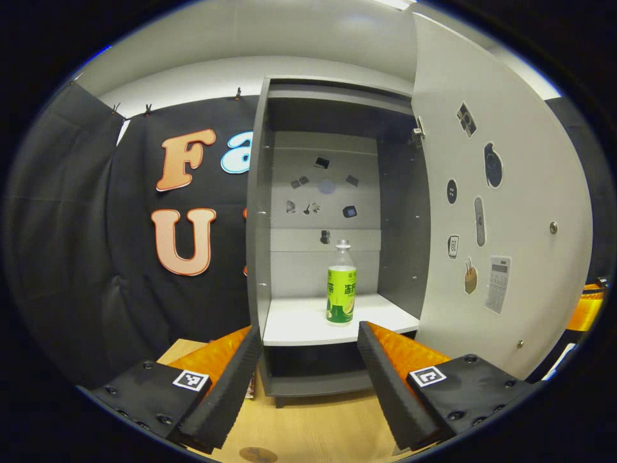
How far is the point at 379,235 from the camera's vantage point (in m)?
0.67

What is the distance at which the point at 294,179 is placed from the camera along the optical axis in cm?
65.8

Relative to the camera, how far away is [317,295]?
2.168 ft

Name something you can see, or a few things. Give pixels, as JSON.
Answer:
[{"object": "coaster", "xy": [258, 454]}]

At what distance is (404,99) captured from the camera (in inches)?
15.61

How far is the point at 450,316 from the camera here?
0.937 feet

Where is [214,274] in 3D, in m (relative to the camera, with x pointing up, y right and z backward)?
(-0.205, -0.389, -0.775)

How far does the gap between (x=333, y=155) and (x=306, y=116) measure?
202 millimetres

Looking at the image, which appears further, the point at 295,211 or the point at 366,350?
the point at 295,211

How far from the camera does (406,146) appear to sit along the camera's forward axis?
0.47 metres

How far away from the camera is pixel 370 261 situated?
67.2cm

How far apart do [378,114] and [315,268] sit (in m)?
0.56

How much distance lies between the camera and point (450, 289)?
1.001 feet

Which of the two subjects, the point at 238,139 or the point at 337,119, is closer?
the point at 337,119

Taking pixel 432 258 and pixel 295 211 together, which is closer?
pixel 432 258

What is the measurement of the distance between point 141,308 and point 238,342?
1051 mm

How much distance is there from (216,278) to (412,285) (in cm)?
72.3

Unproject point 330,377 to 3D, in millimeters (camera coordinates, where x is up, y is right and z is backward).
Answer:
(-446, 62, -418)
